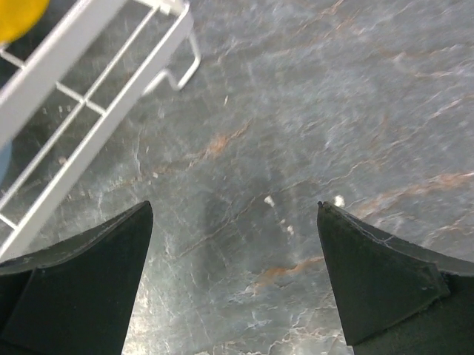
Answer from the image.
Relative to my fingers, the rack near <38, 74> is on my left.
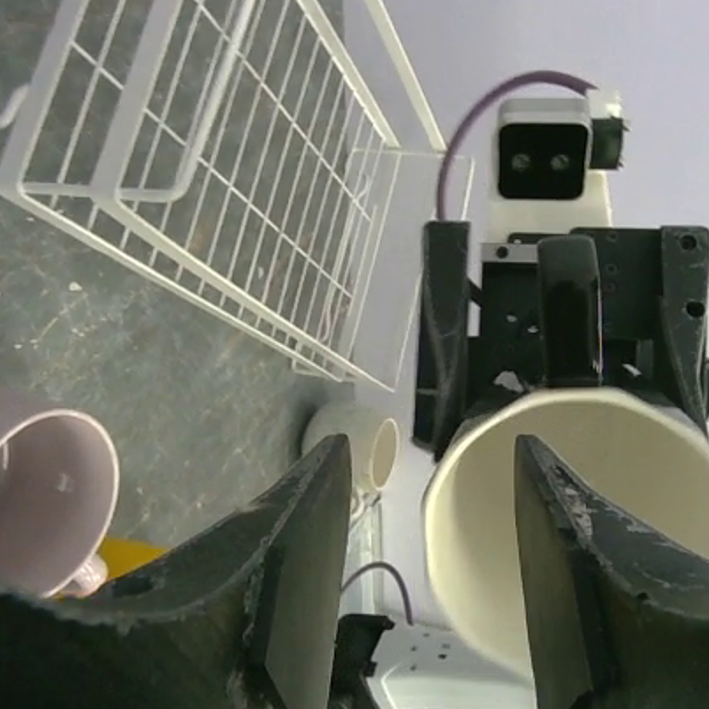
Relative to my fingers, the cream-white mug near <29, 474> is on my left.
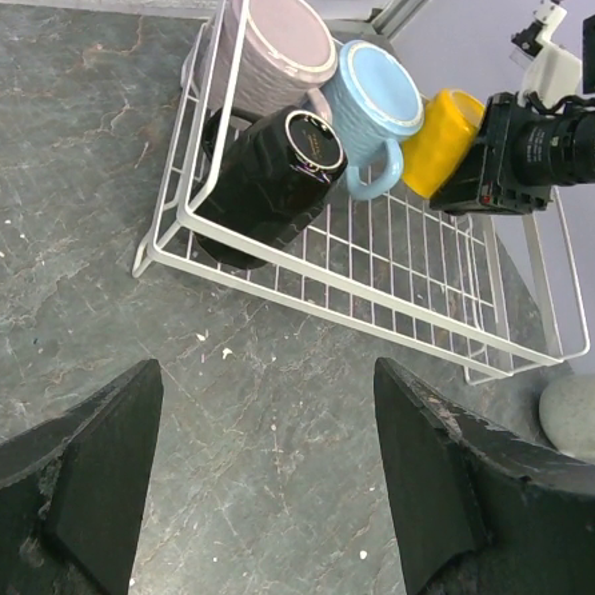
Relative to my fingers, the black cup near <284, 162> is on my right.
